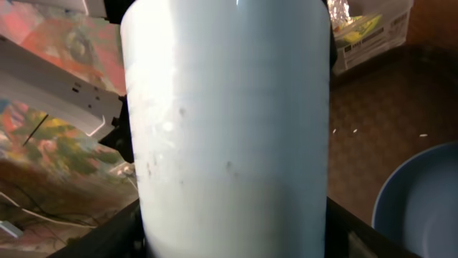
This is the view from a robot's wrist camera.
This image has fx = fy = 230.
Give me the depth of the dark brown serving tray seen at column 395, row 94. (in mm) 320 millimetres
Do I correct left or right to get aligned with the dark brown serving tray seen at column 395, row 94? Right
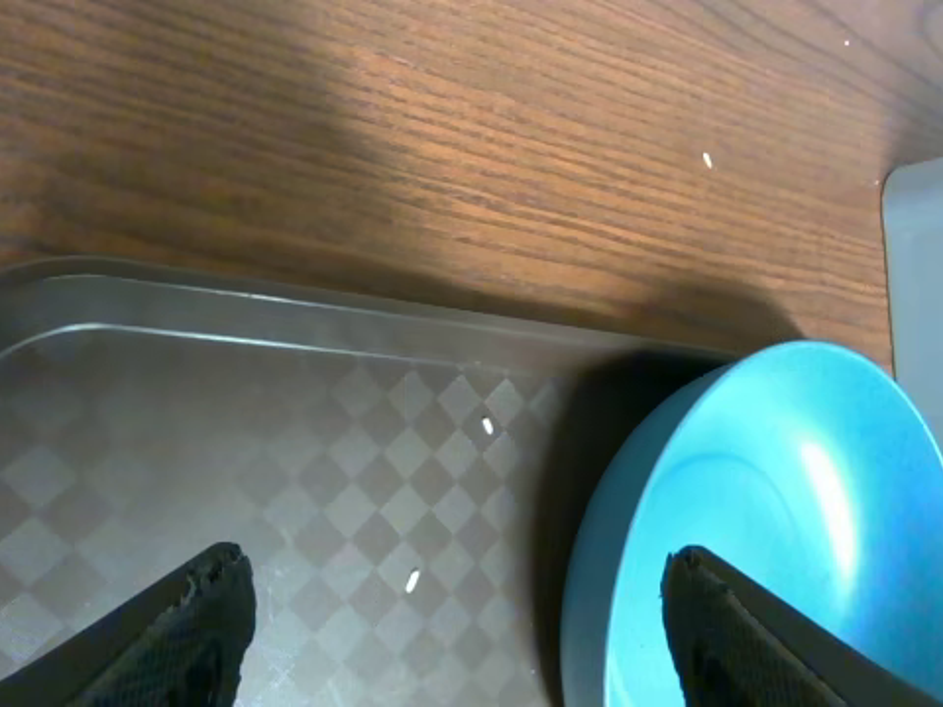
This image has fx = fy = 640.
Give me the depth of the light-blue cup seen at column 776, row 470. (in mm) 279 millimetres
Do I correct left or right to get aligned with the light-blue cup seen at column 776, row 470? Right
